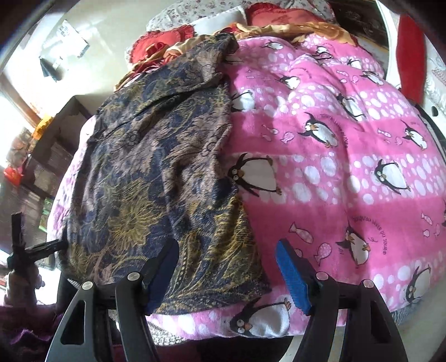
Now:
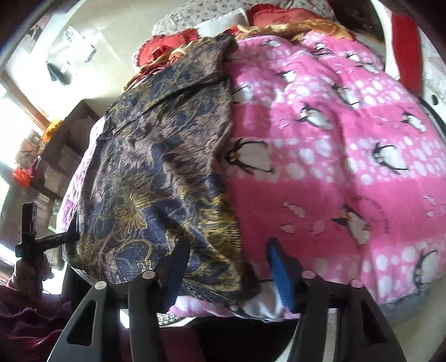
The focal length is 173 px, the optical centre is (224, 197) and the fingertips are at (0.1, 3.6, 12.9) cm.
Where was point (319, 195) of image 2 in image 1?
[325, 218]
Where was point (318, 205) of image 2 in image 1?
[324, 228]
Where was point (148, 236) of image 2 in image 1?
[147, 253]
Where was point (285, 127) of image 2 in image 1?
[289, 141]
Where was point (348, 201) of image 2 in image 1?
[350, 222]
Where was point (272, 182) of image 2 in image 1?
[278, 204]
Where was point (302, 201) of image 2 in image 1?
[308, 224]
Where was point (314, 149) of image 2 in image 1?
[319, 167]
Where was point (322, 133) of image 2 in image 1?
[328, 150]
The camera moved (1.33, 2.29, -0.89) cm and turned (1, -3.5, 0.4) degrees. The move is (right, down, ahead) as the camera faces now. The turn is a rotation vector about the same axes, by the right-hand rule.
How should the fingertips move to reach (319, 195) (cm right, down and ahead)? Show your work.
Same point in image 1: (325, 218)
Lens distortion: too large to triangulate
Depth by eye: about 14.2 cm
Right of the camera: about 8.8 cm
Down from the camera: about -0.1 cm
From the fingertips = (right, down, depth) - fingertips = (8.8, -0.1, 14.2) - (0.1, 3.6, 12.9) = (8.7, -3.7, 1.3) cm
Between the fingers? no
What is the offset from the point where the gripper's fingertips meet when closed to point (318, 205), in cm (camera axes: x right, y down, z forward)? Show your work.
Same point in image 1: (324, 228)
Lens distortion: too large to triangulate
Depth by eye: about 13.8 cm
Right of the camera: about 8.4 cm
Down from the camera: about 0.7 cm
From the fingertips = (right, down, depth) - fingertips = (8.4, 0.7, 13.8) - (0.1, 3.6, 12.9) = (8.3, -2.9, 0.9) cm
Between the fingers? no
